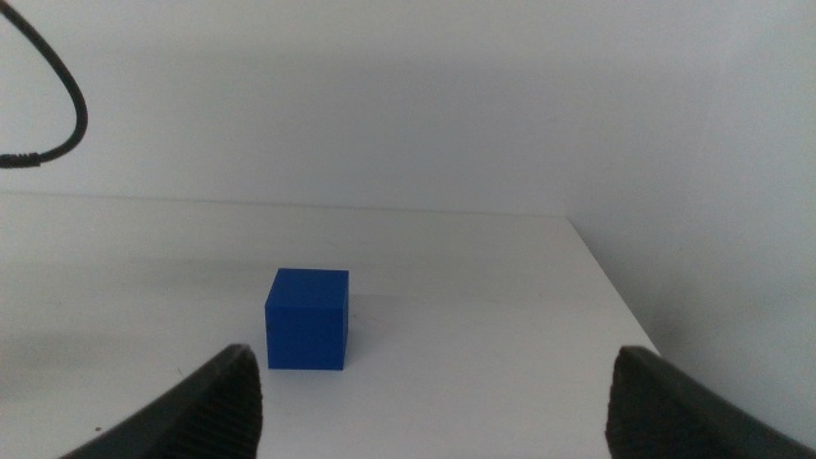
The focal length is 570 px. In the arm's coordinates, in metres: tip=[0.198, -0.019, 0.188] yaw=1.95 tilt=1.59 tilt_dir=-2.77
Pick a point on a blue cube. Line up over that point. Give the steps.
Blue cube: at (307, 301)
Going straight down, the gripper lands: below the image
Error right in the image: about -0.068 m
Error up in the image: about 0.238 m
Image right, in the arm's axes = (cos(yaw), sin(yaw)) = (cos(1.95), sin(1.95)) = (-0.370, 0.929)
Image up, in the arm's axes = (-sin(yaw), cos(yaw)) = (-0.929, -0.370)
Move = error right * image right + error up * image up = -0.068 * (-0.370, 0.929) + 0.238 * (-0.929, -0.370) = (-0.196, -0.151) m
New position = tip + move = (0.198, -0.019) + (-0.196, -0.151) = (0.002, -0.170) m
Length of the move = sqrt((-0.196)^2 + (-0.151)^2) = 0.247 m
Already lined up (within 0.02 m)? 0.247 >= 0.02, so no
